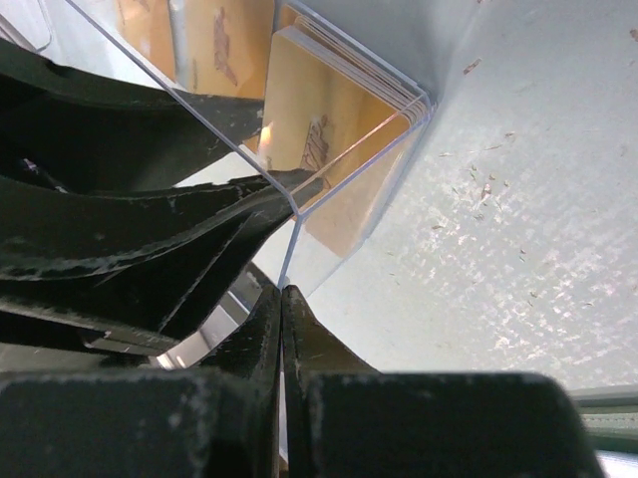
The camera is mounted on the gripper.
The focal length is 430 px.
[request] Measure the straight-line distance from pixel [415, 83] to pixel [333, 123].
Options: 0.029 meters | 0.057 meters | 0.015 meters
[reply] 0.029 meters
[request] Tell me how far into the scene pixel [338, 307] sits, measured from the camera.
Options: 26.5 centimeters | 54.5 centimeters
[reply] 26.5 centimeters
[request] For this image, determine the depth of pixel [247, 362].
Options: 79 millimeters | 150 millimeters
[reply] 79 millimeters
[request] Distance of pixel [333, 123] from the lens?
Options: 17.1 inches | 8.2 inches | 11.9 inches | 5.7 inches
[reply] 5.7 inches
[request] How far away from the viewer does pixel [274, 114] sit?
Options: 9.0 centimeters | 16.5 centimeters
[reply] 16.5 centimeters
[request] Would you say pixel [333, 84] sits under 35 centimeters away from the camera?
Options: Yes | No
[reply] Yes
